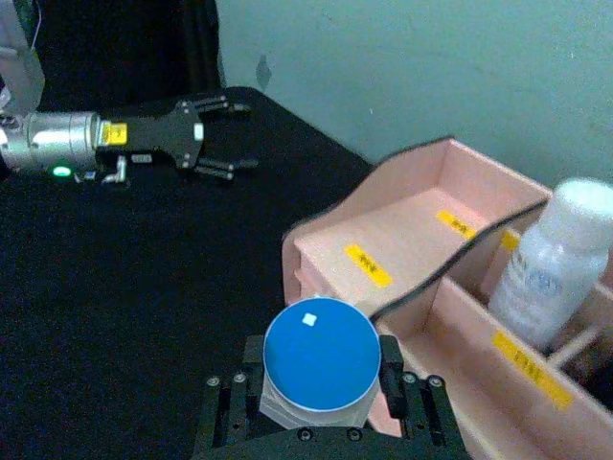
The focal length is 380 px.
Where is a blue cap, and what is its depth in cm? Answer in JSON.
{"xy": [321, 356], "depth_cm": 15.1}
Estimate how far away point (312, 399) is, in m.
0.14
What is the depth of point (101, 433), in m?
0.28
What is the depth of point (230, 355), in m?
0.33
